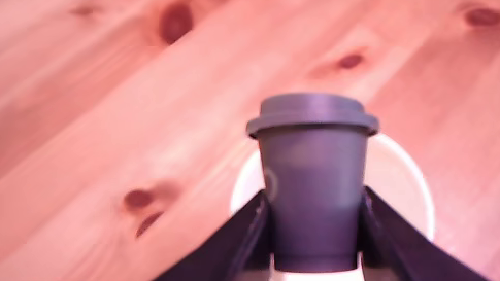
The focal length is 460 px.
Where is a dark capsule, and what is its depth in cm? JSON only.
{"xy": [311, 180], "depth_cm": 11.1}
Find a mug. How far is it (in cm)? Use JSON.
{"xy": [406, 173], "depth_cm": 20.1}
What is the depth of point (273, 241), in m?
0.116
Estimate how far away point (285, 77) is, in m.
0.325
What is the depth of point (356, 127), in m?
0.115
